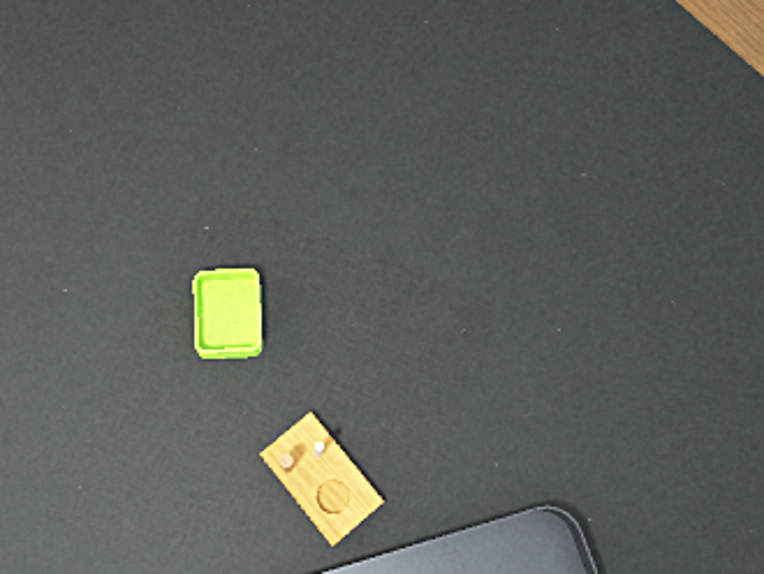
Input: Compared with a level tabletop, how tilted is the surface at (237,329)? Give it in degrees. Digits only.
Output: 0
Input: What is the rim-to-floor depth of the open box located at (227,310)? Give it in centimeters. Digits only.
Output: 2
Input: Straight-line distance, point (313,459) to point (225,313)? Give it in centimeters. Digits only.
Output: 14
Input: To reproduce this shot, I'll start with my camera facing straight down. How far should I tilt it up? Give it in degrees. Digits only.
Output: 18
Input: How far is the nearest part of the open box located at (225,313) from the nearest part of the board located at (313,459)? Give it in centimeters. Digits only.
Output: 6
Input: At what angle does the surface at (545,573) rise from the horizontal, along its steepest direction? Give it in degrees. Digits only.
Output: 0
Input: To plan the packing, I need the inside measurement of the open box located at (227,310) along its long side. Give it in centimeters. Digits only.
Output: 6
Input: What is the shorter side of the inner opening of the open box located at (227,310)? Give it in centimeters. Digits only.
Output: 5
